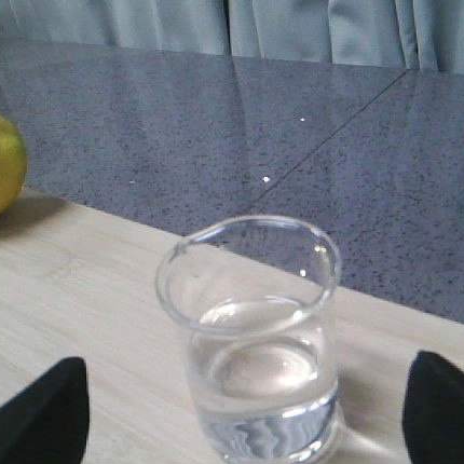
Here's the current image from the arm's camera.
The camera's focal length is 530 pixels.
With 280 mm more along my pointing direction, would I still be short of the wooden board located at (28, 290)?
Nope
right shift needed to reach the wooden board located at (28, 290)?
Nope
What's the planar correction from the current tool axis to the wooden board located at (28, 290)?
99 mm left; 30 mm down
